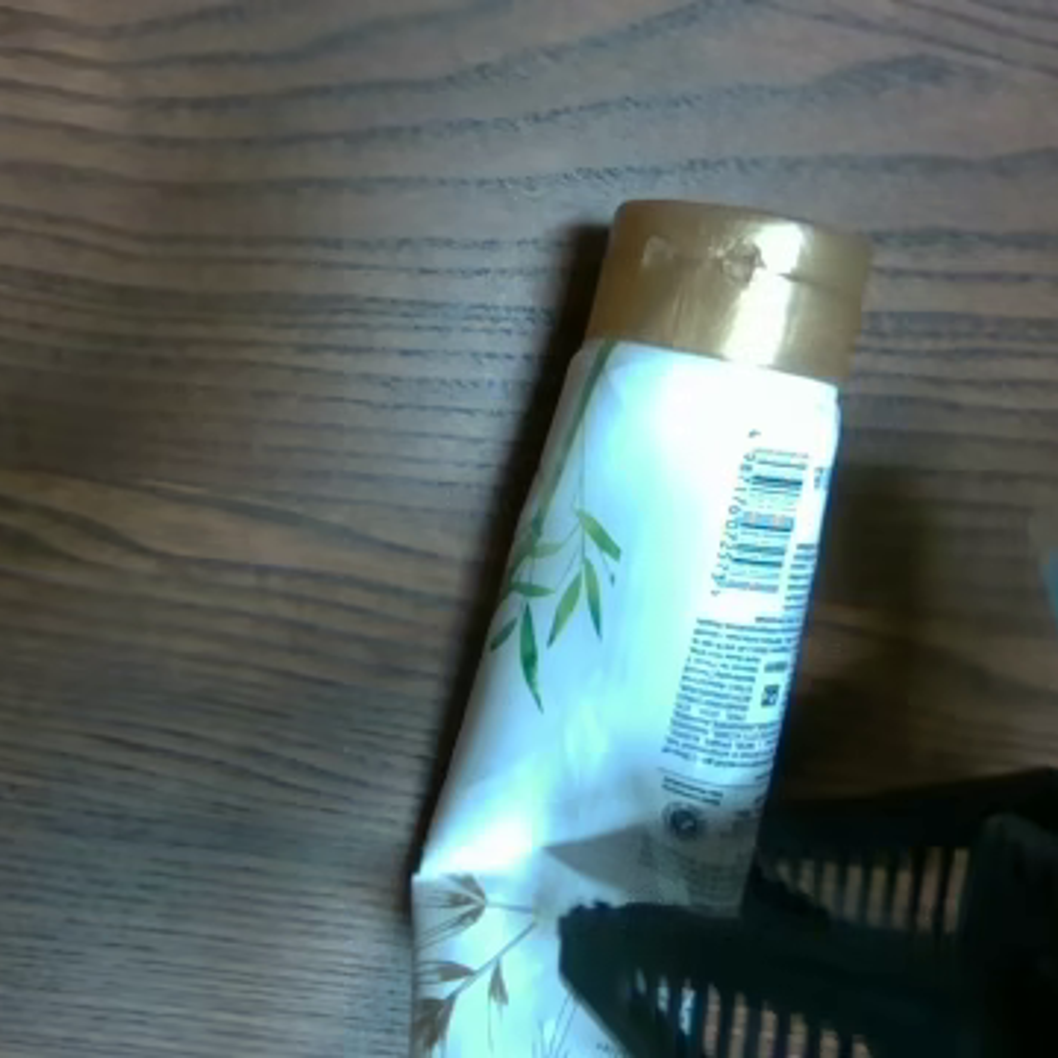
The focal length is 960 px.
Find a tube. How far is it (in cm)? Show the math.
Pixel: (618, 745)
Edge pixels: (497, 605), (784, 691)
Size in the image = sqrt((784 - 497)**2 + (691 - 605)**2) = 300 px
True size ~ 5.7 cm
Distance = focal length * true size / size in the image = 960 * 5.7 / 300 = 18.2 cm
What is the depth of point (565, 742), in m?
0.186
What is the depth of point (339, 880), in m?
0.222
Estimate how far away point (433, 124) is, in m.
0.195
